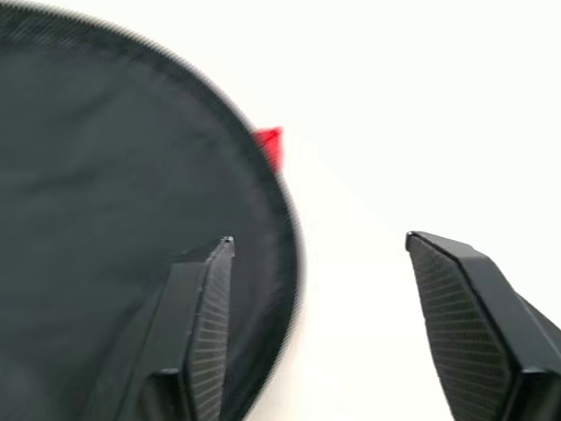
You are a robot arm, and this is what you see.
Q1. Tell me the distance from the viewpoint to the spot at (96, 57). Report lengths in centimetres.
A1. Maybe 18.9 centimetres.

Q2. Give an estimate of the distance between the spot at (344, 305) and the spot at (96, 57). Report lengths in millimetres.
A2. Looks like 159 millimetres.

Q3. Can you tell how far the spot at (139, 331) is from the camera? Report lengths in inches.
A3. 2.7 inches or so.

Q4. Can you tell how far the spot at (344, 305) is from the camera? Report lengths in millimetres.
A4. Its depth is about 205 millimetres.

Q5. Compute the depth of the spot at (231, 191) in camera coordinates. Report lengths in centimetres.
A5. Its depth is about 19.6 centimetres.

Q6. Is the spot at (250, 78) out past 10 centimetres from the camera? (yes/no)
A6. yes

